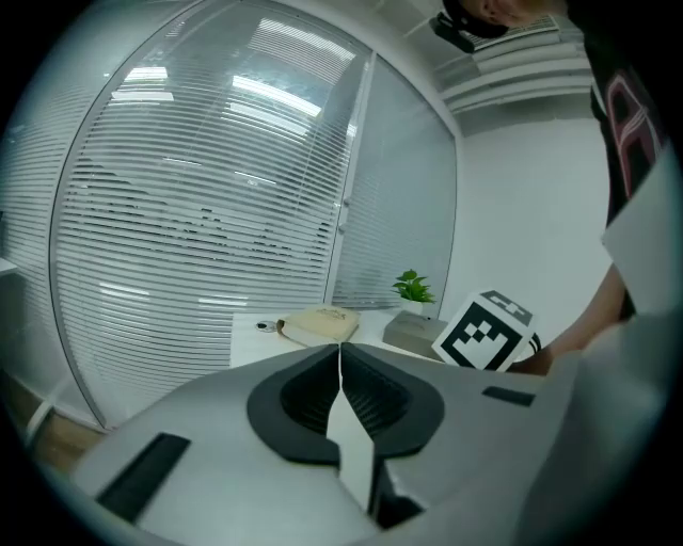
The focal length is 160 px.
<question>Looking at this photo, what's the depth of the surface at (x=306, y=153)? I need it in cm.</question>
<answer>48.9 cm</answer>
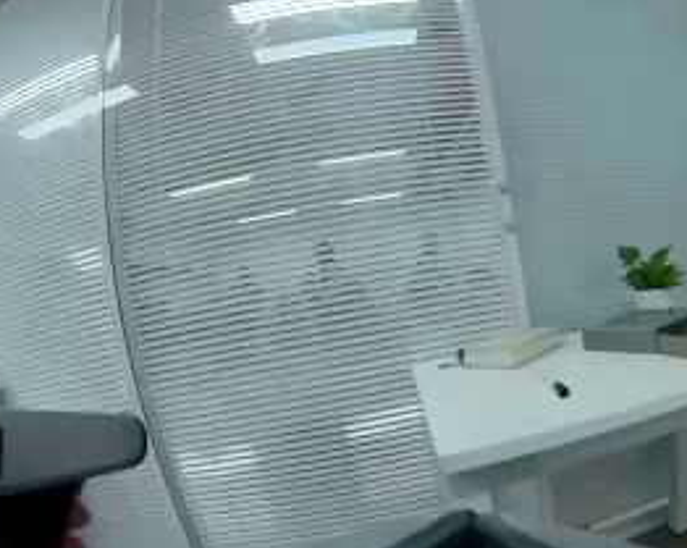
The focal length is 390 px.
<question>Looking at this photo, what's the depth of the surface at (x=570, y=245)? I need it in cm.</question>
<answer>98.7 cm</answer>
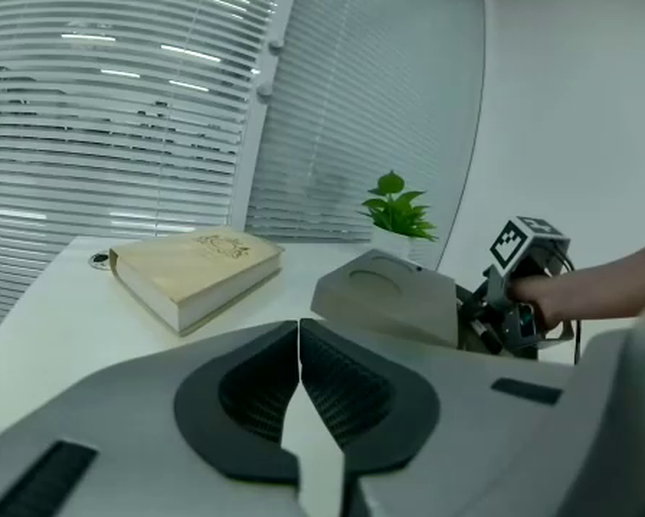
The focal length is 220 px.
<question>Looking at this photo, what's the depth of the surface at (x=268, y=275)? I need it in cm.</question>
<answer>35.3 cm</answer>
